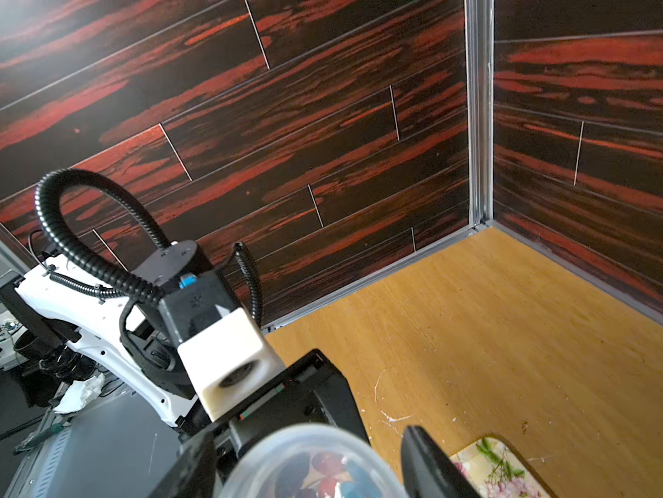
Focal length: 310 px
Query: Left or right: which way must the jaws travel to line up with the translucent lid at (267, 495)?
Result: left
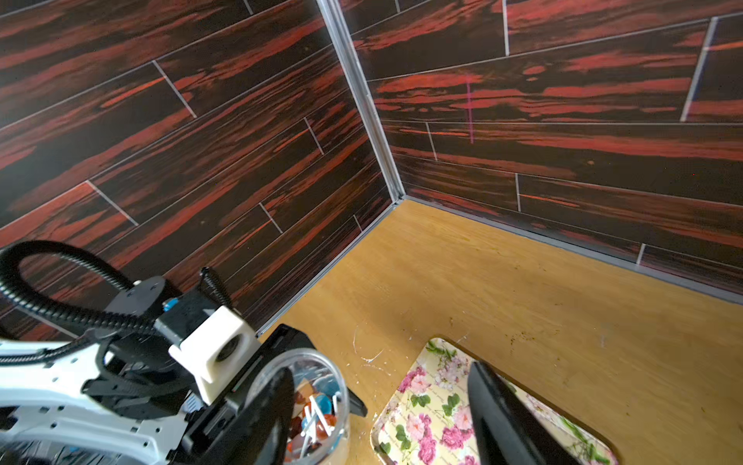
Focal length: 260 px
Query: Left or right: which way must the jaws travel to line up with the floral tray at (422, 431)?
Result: right
